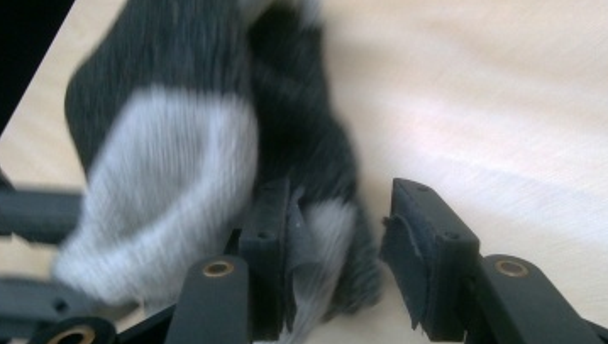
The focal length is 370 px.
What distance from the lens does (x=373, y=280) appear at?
0.109 metres

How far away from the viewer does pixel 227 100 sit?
88 mm

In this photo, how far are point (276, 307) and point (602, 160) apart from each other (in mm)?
117

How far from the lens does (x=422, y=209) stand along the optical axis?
0.266 feet

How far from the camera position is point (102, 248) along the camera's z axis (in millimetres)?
84

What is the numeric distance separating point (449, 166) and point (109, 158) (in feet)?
0.389

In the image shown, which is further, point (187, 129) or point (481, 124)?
point (481, 124)

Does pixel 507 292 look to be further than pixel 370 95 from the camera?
No

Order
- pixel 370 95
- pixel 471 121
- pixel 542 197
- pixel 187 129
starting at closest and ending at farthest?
pixel 187 129
pixel 542 197
pixel 471 121
pixel 370 95

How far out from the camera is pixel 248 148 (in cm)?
8.9

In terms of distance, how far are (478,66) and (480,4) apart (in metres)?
0.033

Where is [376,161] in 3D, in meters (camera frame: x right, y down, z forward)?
(0.032, -0.004, 0.164)

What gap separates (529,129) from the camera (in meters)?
0.133

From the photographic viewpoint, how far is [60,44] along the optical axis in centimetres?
41.6

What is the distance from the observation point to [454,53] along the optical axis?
160 millimetres

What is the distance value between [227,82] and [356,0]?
0.142 meters

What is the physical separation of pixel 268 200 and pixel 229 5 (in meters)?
0.049

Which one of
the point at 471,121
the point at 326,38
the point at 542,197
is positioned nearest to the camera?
the point at 542,197

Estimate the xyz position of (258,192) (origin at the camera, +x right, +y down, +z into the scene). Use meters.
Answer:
(-0.012, 0.005, 0.096)

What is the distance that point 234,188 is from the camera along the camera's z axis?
0.088m

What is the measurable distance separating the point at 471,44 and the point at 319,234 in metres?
0.116

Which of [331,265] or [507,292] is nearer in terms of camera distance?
[507,292]

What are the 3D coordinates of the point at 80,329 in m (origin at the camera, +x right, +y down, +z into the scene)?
(-0.034, 0.024, 0.056)
